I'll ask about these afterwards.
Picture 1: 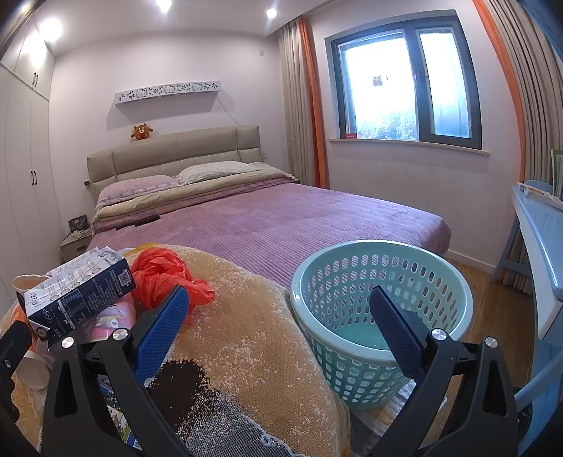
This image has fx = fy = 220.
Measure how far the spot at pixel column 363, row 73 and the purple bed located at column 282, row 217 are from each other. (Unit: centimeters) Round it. 185 centimetres.
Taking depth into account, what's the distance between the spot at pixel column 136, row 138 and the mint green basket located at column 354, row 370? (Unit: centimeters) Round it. 239 centimetres.
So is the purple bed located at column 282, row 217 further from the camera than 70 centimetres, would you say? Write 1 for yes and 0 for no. 1
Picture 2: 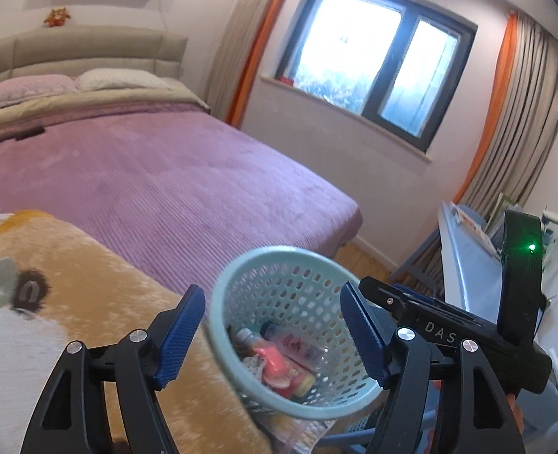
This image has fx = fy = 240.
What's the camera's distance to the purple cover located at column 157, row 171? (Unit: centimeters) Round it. 75 centimetres.
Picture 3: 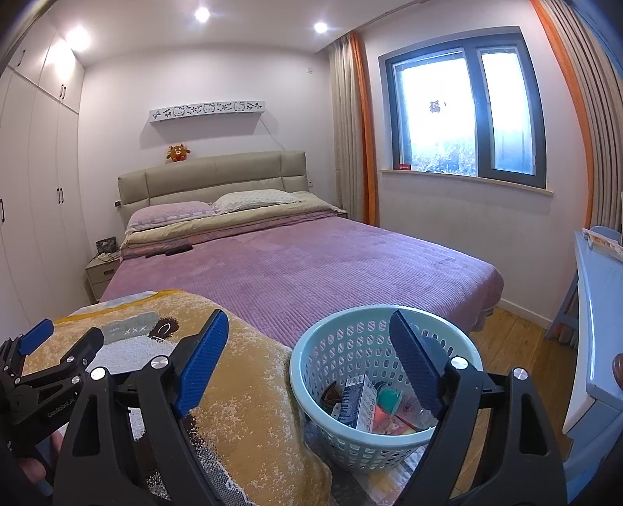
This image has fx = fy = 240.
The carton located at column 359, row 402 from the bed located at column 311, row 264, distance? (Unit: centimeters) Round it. 79 centimetres.
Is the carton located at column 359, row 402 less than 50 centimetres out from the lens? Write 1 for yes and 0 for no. 1
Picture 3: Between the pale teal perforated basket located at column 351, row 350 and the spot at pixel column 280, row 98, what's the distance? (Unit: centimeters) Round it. 265 centimetres.
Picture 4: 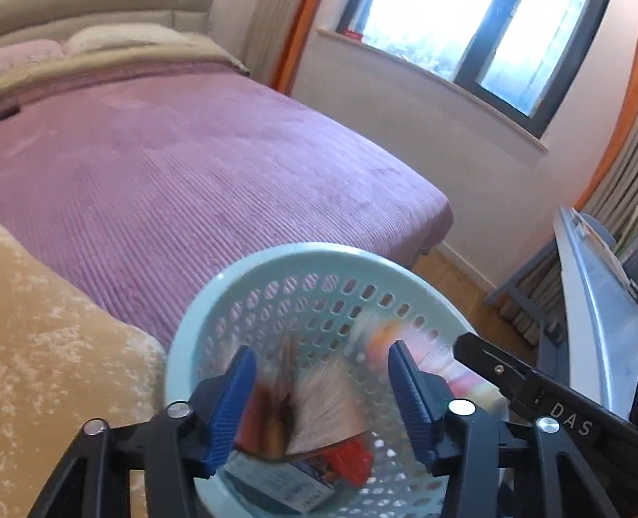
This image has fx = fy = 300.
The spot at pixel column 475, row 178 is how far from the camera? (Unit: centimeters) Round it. 147 centimetres.
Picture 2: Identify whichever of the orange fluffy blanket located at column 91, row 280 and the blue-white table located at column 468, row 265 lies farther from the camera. The blue-white table.
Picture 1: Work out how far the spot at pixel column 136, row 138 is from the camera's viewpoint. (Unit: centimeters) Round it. 172 centimetres.
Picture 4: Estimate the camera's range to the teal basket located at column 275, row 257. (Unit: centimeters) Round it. 24 centimetres.
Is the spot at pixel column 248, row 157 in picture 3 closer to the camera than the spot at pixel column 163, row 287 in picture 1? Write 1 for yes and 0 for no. 0
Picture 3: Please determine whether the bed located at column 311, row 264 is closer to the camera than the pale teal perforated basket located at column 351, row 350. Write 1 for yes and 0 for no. 0
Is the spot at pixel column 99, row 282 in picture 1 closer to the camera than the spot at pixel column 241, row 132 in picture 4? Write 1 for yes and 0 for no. 1
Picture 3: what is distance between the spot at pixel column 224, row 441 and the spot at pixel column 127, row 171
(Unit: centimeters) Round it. 245 centimetres.
